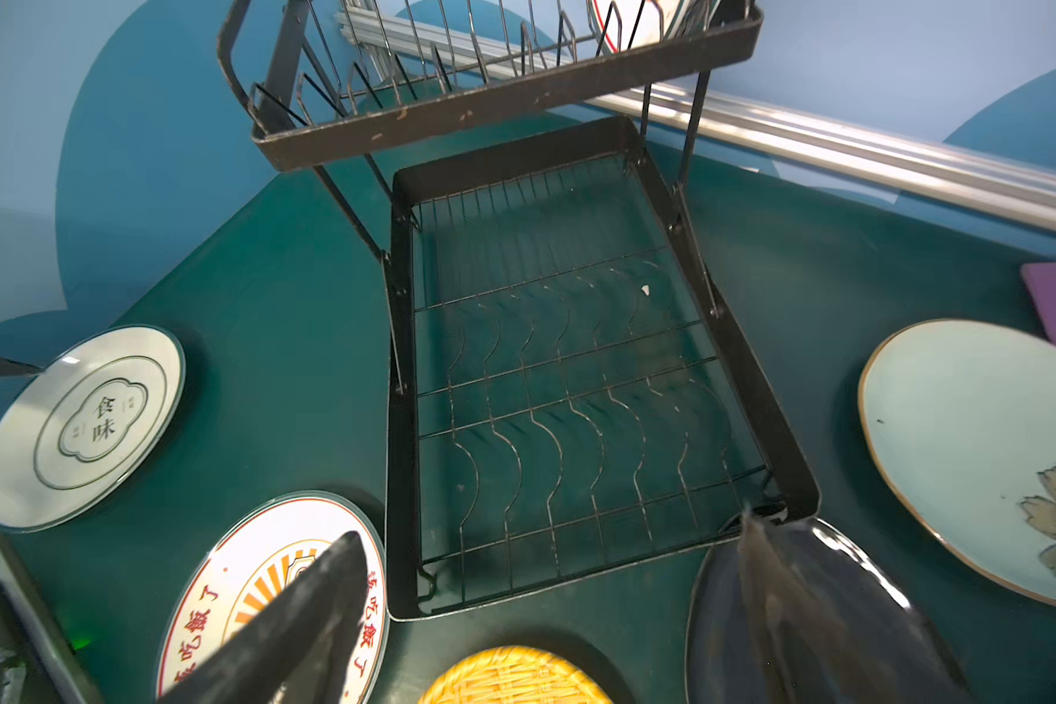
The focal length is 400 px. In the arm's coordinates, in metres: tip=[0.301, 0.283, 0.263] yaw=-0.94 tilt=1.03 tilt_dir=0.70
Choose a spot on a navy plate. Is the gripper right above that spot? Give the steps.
Navy plate: pixel (717, 615)
Going straight down, the gripper lands at: (575, 572)
Offset right in the picture ≈ 0.093 m
Offset up in the picture ≈ -0.023 m
Picture right, in the arm's axes = (cos(yaw), sin(yaw)) = (cos(-0.94), sin(-0.94)) = (0.590, -0.808)
Picture up, in the arm's axes = (-sin(yaw), cos(yaw)) = (0.808, 0.590)
Move = offset right × picture right + offset up × picture up = 0.093 × (0.590, -0.808) + (-0.023) × (0.808, 0.590) = (0.036, -0.089) m
Goal = tip + move = (0.301, 0.283) + (0.036, -0.089) = (0.337, 0.194) m
Length of the move = √(0.036² + (-0.089)²) = 0.096 m
Lined up (within 0.02 m)? 0.096 ≥ 0.02, so no
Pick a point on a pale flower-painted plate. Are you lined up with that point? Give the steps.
Pale flower-painted plate: pixel (964, 450)
Going straight down, the gripper lands at: (575, 572)
Offset right in the picture ≈ 0.304 m
Offset up in the picture ≈ 0.072 m
Picture right, in the arm's axes = (cos(yaw), sin(yaw)) = (cos(-0.94), sin(-0.94)) = (0.590, -0.808)
Picture up, in the arm's axes = (-sin(yaw), cos(yaw)) = (0.808, 0.590)
Move = offset right × picture right + offset up × picture up = 0.304 × (0.590, -0.808) + 0.072 × (0.808, 0.590) = (0.238, -0.203) m
Goal = tip + move = (0.301, 0.283) + (0.238, -0.203) = (0.539, 0.080) m
Length of the move = √(0.238² + (-0.203)²) = 0.313 m
Lined up (within 0.02 m)? 0.313 ≥ 0.02, so no
